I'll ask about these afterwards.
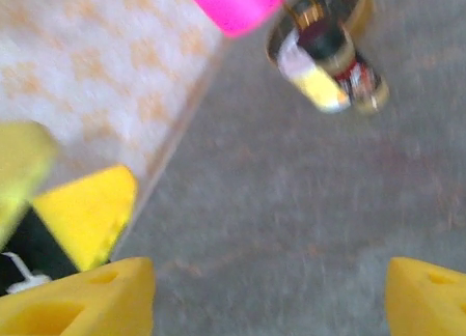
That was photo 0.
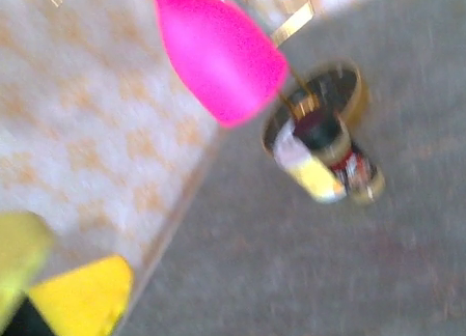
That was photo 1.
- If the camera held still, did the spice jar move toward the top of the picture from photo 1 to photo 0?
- Yes
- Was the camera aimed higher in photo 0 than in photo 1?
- No
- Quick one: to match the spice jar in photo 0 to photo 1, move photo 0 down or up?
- Down
